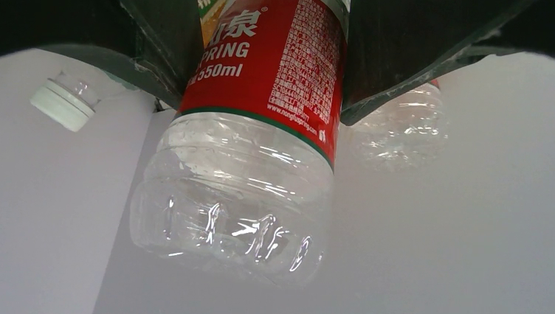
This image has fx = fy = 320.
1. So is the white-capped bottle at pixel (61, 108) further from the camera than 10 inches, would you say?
No.
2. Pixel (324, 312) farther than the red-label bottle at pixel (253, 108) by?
9.5 inches.
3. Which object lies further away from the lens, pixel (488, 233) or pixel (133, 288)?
Pixel (133, 288).
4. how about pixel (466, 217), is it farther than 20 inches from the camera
No.
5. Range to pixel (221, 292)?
14.1 inches.
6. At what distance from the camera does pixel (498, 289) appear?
11.8 inches.
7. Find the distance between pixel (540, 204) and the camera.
13.5 inches.
